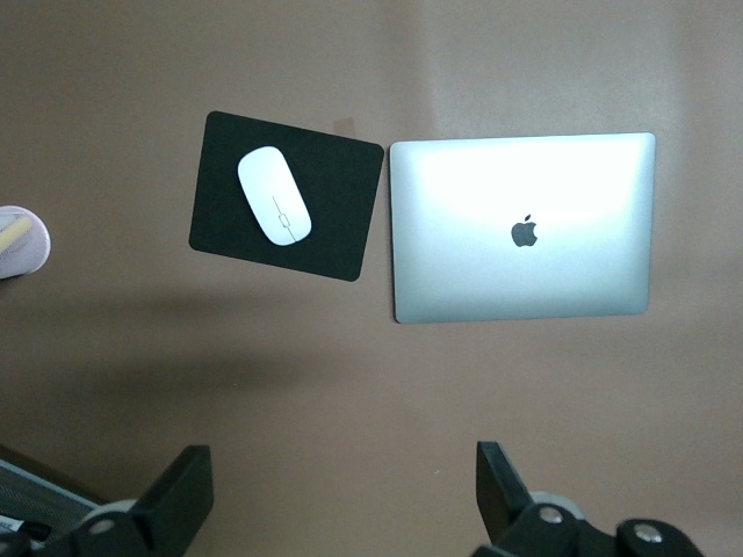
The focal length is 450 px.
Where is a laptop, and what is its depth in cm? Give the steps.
Position in the image: (517, 226)
Endpoints: (393, 232), (652, 223)
Size in pixels = sqrt((652 - 393)**2 + (232 - 223)**2) = 259 px
Real size ~ 30.4 cm
Depth = focal length * real size / size in pixels = 450 * 30.4 / 259 = 52.8 cm
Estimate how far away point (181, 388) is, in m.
0.559
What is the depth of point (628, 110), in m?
0.509
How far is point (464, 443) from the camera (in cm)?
57.1
